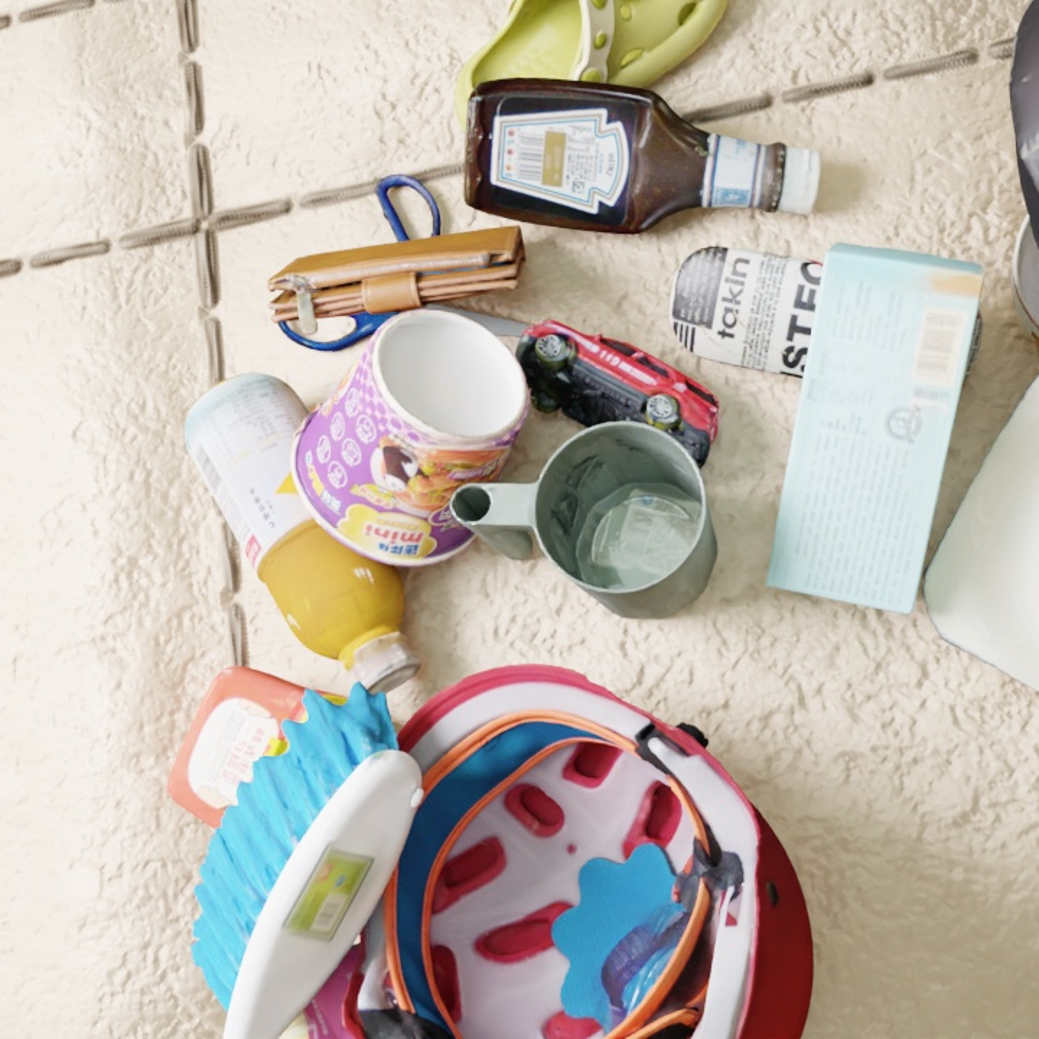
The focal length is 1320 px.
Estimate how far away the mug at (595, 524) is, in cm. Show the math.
Edges: (451, 512), (710, 512)
Physical span ≈ 13.2 cm
Apparent span = 710 - 451 = 259 px
Distance from the camera = focal length · physical span / apparent span = 1320 · 13.2 / 259 = 67.3 cm
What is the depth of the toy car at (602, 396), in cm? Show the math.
Edges: (516, 353), (718, 423)
Physical span ≈ 11.6 cm
Apparent span = √((718 - 516)² + (423 - 353)²) = 214 px
Distance from the camera = focal length · physical span / apparent span = 1320 · 11.6 / 214 = 71.6 cm
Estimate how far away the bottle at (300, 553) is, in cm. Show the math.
Edges: (221, 382), (392, 689)
Physical span ≈ 19.1 cm
Apparent span = √((392 - 221)² + (689 - 382)²) = 351 px
Distance from the camera = focal length · physical span / apparent span = 1320 · 19.1 / 351 = 71.8 cm
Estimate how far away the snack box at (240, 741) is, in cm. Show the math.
Edges: (280, 677), (180, 806)
Physical span ≈ 8.5 cm
Apparent span = √((280 - 180)² + (806 - 677)²) = 163 px
Distance from the camera = focal length · physical span / apparent span = 1320 · 8.5 / 163 = 68.8 cm
